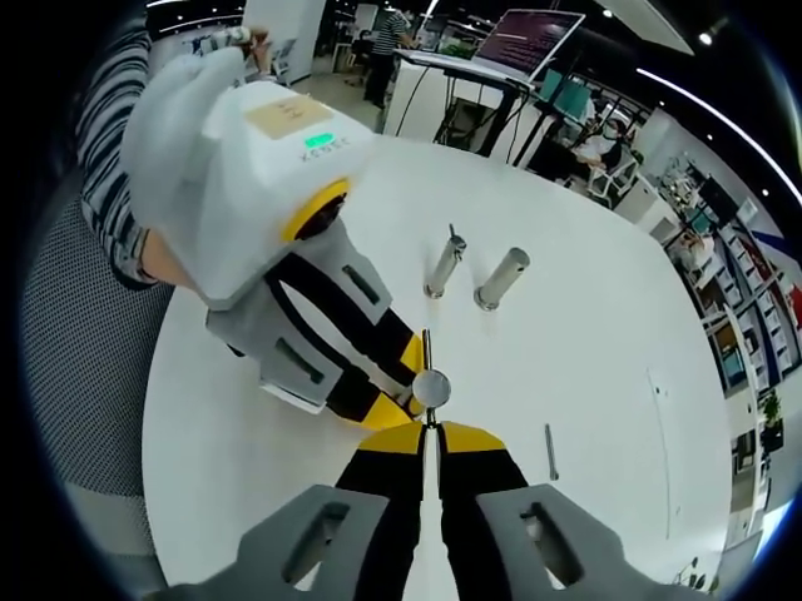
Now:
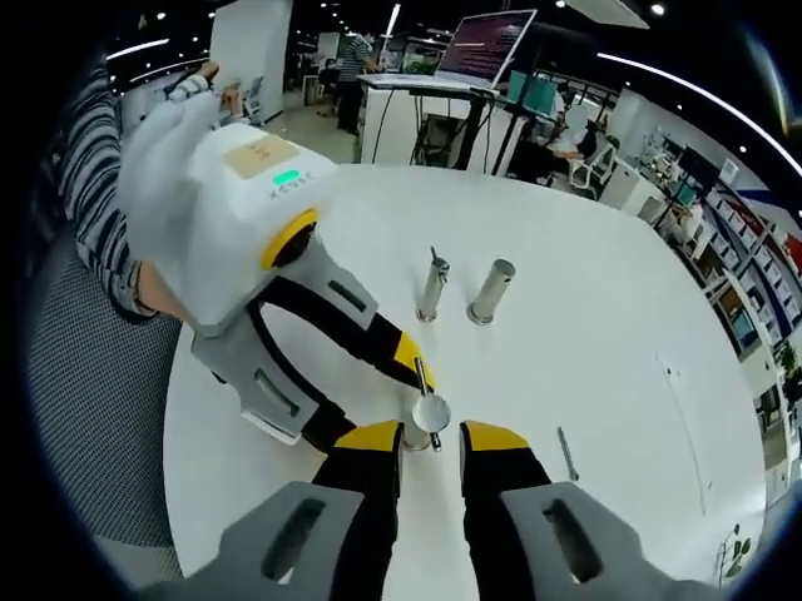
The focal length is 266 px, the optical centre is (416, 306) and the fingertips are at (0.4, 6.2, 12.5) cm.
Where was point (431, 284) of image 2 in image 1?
[444, 261]
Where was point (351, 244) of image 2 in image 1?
[369, 213]
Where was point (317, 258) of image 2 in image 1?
[336, 238]
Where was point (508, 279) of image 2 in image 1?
[521, 269]
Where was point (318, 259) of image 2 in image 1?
[337, 239]
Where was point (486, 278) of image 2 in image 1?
[499, 264]
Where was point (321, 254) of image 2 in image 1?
[340, 234]
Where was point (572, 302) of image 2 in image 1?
[576, 303]
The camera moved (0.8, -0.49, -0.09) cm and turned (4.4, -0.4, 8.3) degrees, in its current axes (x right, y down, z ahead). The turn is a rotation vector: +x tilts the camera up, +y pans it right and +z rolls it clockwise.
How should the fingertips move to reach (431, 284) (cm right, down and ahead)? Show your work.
In image 1: (444, 261)
Lens distortion: small
With the camera's turn undone = (444, 261) rotated by (-4.4, 0.4, -8.3) degrees = (440, 278)
Parallax in x = 440 - 431 = 9 px, too small to triangulate
Depth ≈ 20.2 cm
Right of the camera = (x - centre x) × depth / focal length = (431 - 416) × 20.2 / 266 = 1.1 cm
Down from the camera = (y - centre y) × depth / focal length = (284 - 306) × 20.2 / 266 = -1.7 cm
Offset = (right, down, depth) - fingertips = (1.1, -1.7, 20.2) - (0.4, 6.2, 12.5) = (0.7, -7.9, 7.7) cm
Is that point where the fingertips would close? no
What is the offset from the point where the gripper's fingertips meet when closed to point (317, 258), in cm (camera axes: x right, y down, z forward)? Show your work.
In image 1: (336, 238)
Lens distortion: small
With the camera's turn undone = (336, 238) rotated by (-4.4, 0.4, -8.3) degrees = (332, 271)
Parallax in x = 332 - 317 = 15 px
Pixels from centre = 332 - 416 = -84 px
Depth = (focal length × move right - pixels from centre × move ahead) / parallax = (266 × 0.8 - (-84) × (-0.09)) / 15 = (212.8 - 7.56) / 15 = 205.24 / 15 = 13.7 cm
Right of the camera ≈ -5.5 cm
Down from the camera ≈ -2.6 cm
Offset = (right, down, depth) - fingertips = (-5.5, -2.6, 13.7) - (0.4, 6.2, 12.5) = (-5.9, -8.8, 1.2) cm
Is that point where the fingertips would close? no
